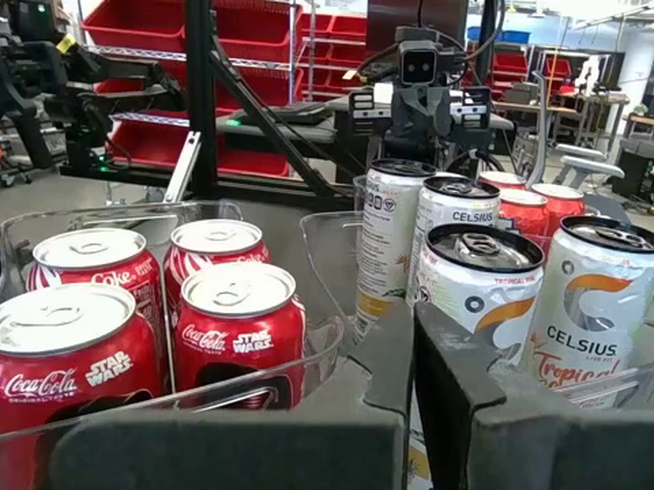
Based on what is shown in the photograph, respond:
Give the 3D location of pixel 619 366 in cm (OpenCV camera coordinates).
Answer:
(17.5, 7.3, 24.7)

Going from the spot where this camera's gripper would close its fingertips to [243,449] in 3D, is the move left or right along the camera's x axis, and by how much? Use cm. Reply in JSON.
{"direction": "left", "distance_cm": 2.7}

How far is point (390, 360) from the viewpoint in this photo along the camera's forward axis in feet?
0.24

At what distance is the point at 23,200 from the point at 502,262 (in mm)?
4134

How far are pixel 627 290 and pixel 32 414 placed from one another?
0.929ft

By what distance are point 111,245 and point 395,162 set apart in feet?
0.64

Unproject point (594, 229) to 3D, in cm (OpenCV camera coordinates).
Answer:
(15.9, -0.9, 24.7)

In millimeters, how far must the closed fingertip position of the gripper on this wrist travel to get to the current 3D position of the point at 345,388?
47

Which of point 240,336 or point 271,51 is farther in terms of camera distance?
point 271,51

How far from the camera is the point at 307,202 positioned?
83.2 centimetres

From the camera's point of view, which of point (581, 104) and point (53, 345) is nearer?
point (53, 345)

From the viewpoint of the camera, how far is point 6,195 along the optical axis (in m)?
3.67

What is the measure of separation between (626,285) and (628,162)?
14.615ft

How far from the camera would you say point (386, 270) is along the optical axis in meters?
0.31

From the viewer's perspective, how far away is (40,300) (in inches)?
8.01

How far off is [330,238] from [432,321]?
0.58m

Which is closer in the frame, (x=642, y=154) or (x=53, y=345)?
(x=53, y=345)

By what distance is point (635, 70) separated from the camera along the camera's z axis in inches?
152.43

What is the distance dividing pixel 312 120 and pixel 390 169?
118.4 centimetres

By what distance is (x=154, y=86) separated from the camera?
2.517ft

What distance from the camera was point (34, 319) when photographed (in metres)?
0.19

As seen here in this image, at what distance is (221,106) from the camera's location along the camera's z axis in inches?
36.62

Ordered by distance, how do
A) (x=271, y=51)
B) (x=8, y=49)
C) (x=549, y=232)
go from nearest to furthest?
(x=549, y=232)
(x=8, y=49)
(x=271, y=51)

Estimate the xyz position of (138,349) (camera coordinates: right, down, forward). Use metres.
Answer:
(-0.079, 0.044, 0.191)

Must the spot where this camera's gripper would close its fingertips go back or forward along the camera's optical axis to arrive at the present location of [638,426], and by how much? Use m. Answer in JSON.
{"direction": "back", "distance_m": 0.075}

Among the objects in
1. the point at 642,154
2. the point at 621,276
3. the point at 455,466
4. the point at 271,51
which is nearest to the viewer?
the point at 455,466

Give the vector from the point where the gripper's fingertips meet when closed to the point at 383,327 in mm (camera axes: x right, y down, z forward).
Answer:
(-9, -3, -21)
